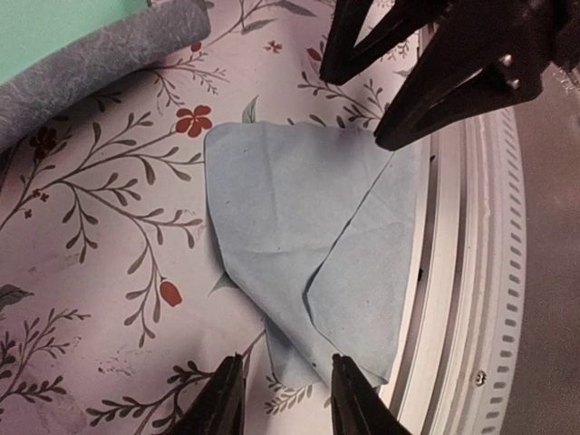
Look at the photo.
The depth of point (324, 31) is 18.0 cm.
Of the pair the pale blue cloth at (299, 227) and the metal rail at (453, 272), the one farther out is the metal rail.
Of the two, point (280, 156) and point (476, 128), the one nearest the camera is point (280, 156).
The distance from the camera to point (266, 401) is 11.4 cm.
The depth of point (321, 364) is 12.2 cm.
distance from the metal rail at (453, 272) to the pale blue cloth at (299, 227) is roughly 10.1 cm
